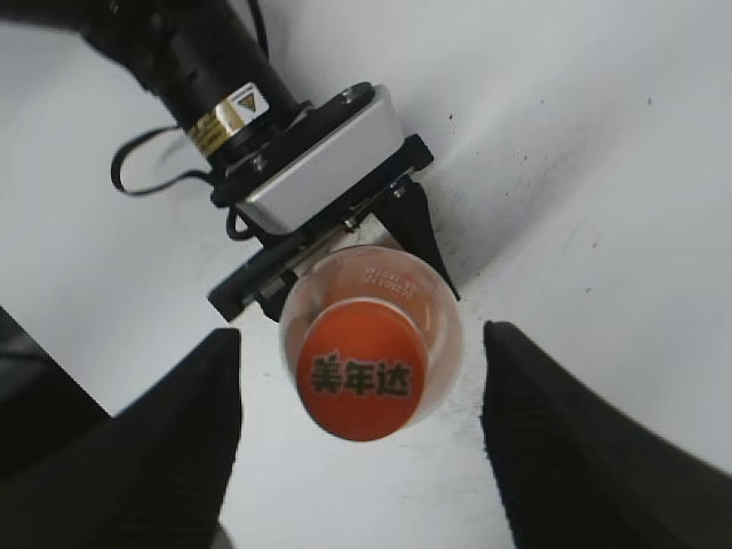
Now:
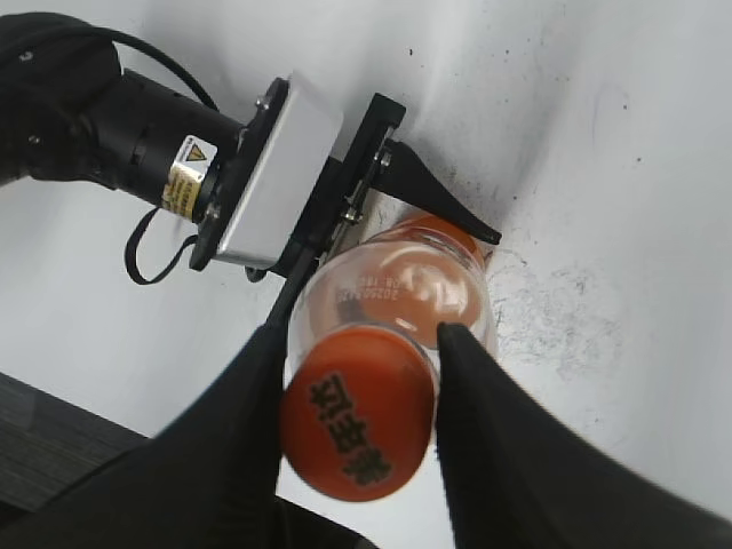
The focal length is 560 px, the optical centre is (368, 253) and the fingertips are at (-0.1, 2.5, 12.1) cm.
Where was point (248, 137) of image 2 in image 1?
[313, 115]
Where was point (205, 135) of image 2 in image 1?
[264, 90]
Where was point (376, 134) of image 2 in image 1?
[400, 168]
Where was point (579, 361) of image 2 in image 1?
[476, 433]
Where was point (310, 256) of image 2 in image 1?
[300, 242]
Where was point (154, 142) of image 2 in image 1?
[217, 72]
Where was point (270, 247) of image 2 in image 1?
[292, 218]
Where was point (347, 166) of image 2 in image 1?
[366, 181]
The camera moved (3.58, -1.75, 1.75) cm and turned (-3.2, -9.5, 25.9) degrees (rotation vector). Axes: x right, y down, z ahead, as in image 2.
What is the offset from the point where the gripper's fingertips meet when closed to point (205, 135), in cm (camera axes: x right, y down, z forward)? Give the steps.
In image 1: (264, 90)
Lens distortion: small
Without the rotation = (264, 90) rotated by (3.2, 9.5, -25.9) degrees = (288, 102)
Shift in x = 288 − 205 = 83 px
Pixels from centre = 288 − 368 = -80 px
Depth = (focal length × move right − pixels from centre × move ahead) / shift = (560 × 3.58 − (-80) × 1.75) / 83 = (2004.8 − (-140)) / 83 = 2144.8 / 83 = 25.8 cm
Right of the camera = (x − centre x) × depth / focal length = (205 − 368) × 25.8 / 560 = -7.5 cm
Down from the camera = (y − centre y) × depth / focal length = (135 − 253) × 25.8 / 560 = -5.4 cm
From the fingertips = (right, down, depth) − fingertips = (-7.5, -5.4, 25.8) − (-0.1, 2.5, 12.1) = (-7.4, -7.9, 13.7) cm
Between the fingers? no
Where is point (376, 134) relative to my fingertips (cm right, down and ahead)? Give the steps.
In image 1: (400, 168)
Lens distortion: small
Without the rotation = (400, 168) rotated by (3.2, 9.5, -25.9) degrees = (443, 108)
Shift in x = 443 − 376 = 67 px
Pixels from centre = 443 − 368 = 75 px
Depth = (focal length × move right − pixels from centre × move ahead) / shift = (560 × 3.58 − 75 × 1.75) / 67 = (2004.8 − 131.25) / 67 = 1873.55 / 67 = 28.0 cm
Right of the camera = (x − centre x) × depth / focal length = (376 − 368) × 28.0 / 560 = 0.4 cm
Down from the camera = (y − centre y) × depth / focal length = (134 − 253) × 28.0 / 560 = -6.0 cm
From the fingertips = (right, down, depth) − fingertips = (0.4, -6.0, 28.0) − (-0.1, 2.5, 12.1) = (0.5, -8.5, 15.9) cm
Between the fingers? no
